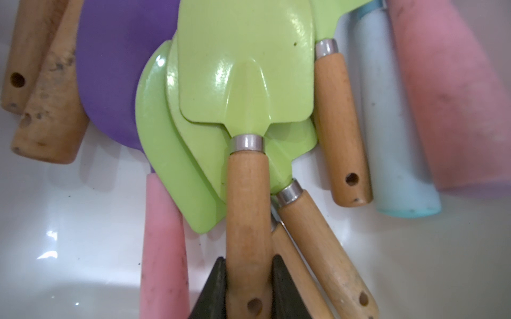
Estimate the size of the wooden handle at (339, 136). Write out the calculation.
True span ≈ 7.8 cm
Edge pixels: (322, 57), (355, 206)
Span in pixels = √((355 − 322)² + (206 − 57)²) = 153 px
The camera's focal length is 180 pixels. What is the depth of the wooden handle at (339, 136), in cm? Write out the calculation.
Distance = focal length × true span ÷ span in pixels = 180 × 7.8 ÷ 153 = 9.2 cm
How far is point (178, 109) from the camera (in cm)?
8.9
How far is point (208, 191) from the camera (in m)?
0.100
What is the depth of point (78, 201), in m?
0.110
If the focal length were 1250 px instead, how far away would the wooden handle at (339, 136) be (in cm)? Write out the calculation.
Distance = focal length × true span ÷ span in pixels = 1250 × 7.8 ÷ 153 = 63.7 cm
